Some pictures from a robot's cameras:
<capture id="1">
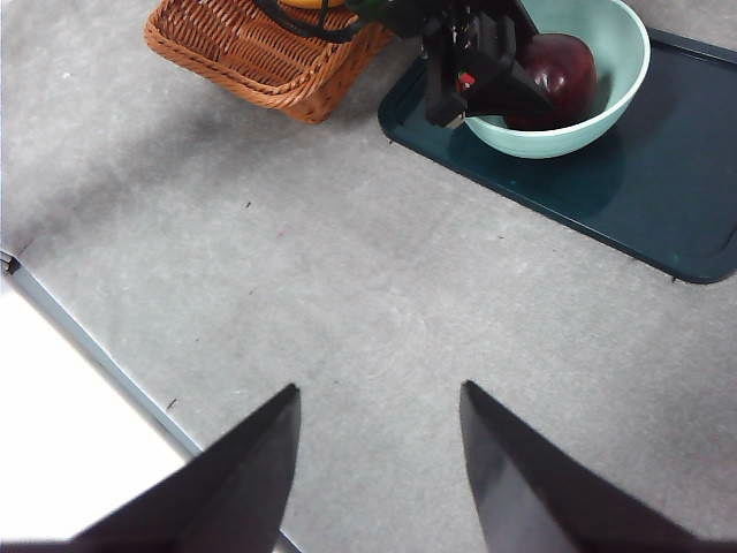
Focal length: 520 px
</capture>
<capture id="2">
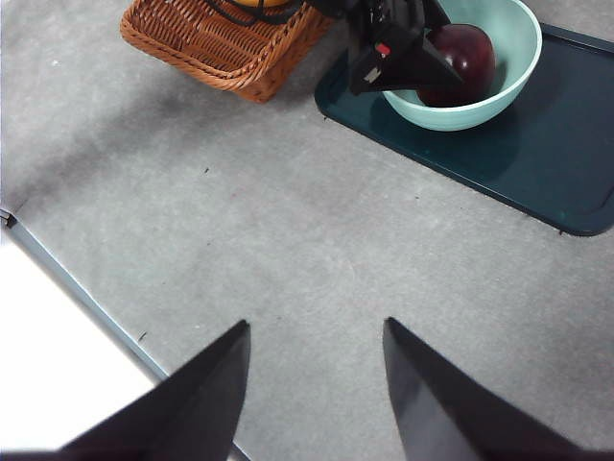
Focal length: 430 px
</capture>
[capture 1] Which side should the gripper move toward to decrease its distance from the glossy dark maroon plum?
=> right
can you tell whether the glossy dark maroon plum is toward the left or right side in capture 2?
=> right
